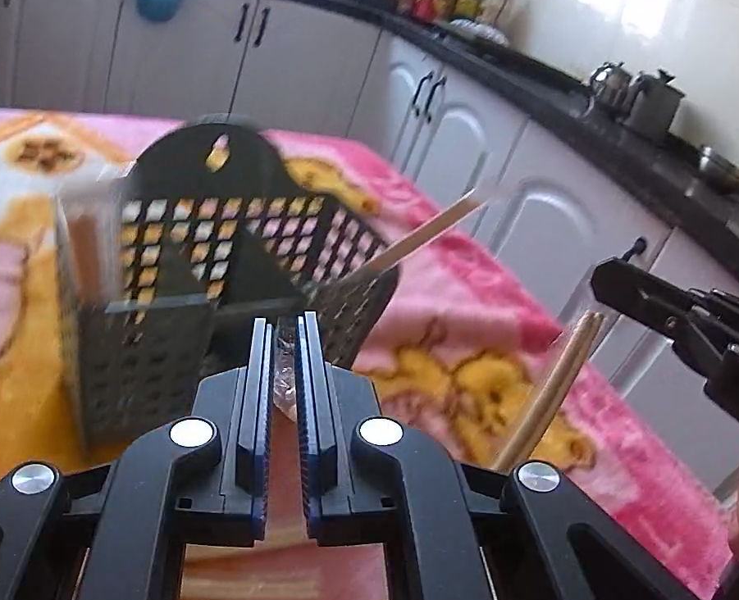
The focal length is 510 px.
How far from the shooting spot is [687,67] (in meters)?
1.05

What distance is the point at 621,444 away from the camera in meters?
0.41

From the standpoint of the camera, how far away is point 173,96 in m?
1.42

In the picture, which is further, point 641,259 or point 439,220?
point 641,259

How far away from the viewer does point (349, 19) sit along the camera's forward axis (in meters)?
1.43

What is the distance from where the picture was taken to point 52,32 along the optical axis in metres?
1.15

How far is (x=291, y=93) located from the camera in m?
1.53

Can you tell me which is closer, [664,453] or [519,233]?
[664,453]

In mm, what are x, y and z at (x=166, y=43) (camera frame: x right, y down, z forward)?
(-598, -767, 1291)

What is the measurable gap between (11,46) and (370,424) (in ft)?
5.54

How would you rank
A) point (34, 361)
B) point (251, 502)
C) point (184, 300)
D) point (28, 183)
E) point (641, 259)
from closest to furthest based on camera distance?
point (251, 502) → point (184, 300) → point (34, 361) → point (28, 183) → point (641, 259)

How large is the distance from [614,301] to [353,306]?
0.14 m

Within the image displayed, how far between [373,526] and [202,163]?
223 mm

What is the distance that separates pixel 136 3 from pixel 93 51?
214 mm

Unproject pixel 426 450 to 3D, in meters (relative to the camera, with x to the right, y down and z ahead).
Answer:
(0.010, 0.025, 0.081)

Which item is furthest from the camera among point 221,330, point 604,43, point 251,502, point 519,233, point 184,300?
point 604,43

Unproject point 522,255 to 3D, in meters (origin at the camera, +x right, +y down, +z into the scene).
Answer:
(0.282, -0.073, 0.895)

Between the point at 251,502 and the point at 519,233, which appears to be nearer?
the point at 251,502

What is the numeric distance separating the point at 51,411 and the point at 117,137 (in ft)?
1.32

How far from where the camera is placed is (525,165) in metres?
0.90

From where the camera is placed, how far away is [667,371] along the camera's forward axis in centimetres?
60.0

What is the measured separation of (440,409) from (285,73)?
139.5 cm

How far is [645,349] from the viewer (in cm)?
63.8
